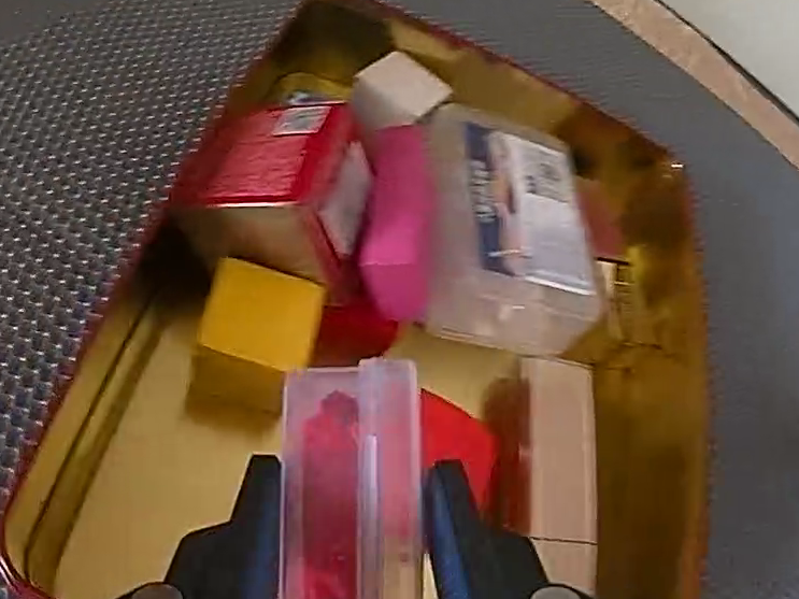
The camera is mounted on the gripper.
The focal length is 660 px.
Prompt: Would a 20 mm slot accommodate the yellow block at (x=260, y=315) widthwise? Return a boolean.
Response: false

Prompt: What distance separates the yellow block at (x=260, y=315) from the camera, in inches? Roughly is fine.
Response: 7 in

